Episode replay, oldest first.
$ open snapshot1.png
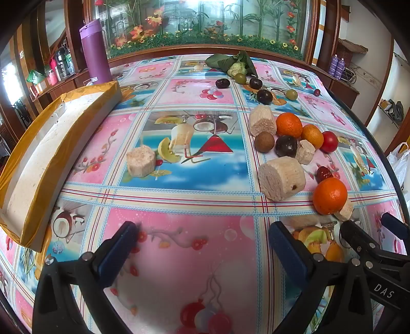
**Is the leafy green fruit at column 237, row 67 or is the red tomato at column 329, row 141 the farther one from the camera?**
The leafy green fruit.

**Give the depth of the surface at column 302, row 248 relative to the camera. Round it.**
About 7 cm.

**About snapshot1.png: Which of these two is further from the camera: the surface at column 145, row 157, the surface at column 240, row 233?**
The surface at column 145, row 157.

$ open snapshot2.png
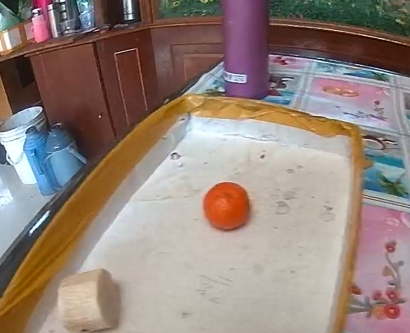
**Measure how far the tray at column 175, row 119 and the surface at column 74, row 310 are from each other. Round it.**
About 22 cm.

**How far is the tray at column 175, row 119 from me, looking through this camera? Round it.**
About 34 cm.

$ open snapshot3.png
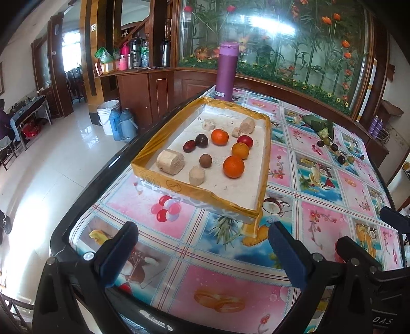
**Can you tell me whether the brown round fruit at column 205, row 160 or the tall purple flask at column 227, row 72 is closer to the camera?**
The brown round fruit.

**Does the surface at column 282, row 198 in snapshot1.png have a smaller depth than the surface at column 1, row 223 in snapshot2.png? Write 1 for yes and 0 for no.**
1

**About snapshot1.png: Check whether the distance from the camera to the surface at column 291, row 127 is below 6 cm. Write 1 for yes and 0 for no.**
0

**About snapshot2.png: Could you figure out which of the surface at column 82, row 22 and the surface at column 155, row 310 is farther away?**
The surface at column 82, row 22.

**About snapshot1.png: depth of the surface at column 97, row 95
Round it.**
About 24 cm.

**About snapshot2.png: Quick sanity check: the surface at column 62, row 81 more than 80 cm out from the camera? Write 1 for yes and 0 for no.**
1

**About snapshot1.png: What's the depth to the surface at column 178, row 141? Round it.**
About 17 cm.

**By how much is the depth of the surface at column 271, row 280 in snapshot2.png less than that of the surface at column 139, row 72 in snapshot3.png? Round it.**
93 cm.

